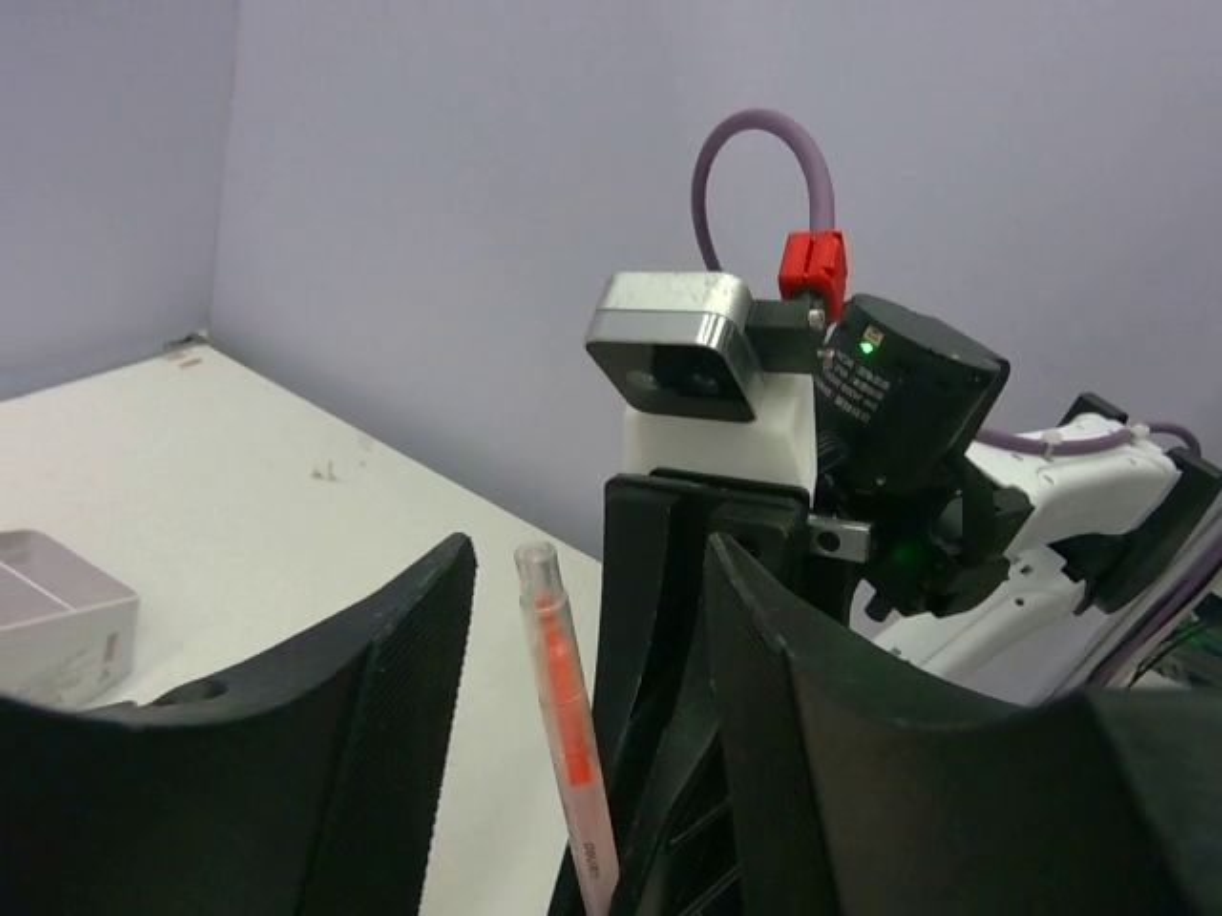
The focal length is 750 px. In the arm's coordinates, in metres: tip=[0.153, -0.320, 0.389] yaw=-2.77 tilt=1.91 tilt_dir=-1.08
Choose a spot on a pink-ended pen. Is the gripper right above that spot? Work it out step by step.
Pink-ended pen: pixel (604, 873)
Going straight down, the gripper lands at: (548, 668)
Error right in the picture ≈ 0.029 m
Error up in the picture ≈ -0.010 m
Picture right, in the arm's axes = (cos(yaw), sin(yaw)) = (cos(-2.77), sin(-2.77)) = (-0.932, -0.363)
Picture up, in the arm's axes = (-sin(yaw), cos(yaw)) = (0.363, -0.932)
Move = error right × picture right + error up × picture up = 0.029 × (-0.932, -0.363) + (-0.010) × (0.363, -0.932) = (-0.031, -0.001) m
Target = tip + move = (0.153, -0.320) + (-0.031, -0.001) = (0.122, -0.321) m
Length of the move = √((-0.031)² + (-0.001)²) = 0.031 m
Lined up (within 0.02 m)? 0.031 ≥ 0.02, so no
